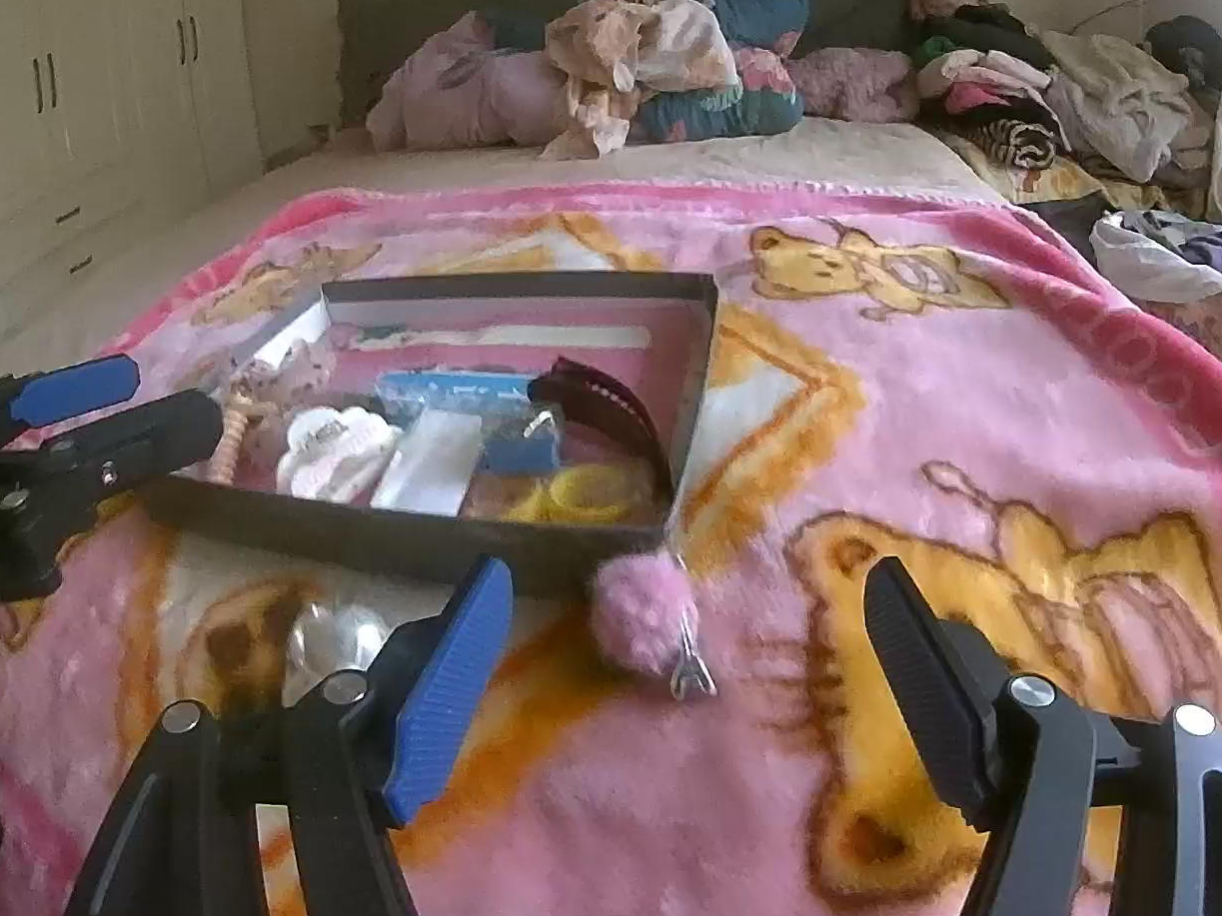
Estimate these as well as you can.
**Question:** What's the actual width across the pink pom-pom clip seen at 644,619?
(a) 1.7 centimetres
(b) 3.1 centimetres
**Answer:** b

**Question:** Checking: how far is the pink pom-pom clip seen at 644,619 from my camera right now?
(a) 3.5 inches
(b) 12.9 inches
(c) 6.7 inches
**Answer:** c

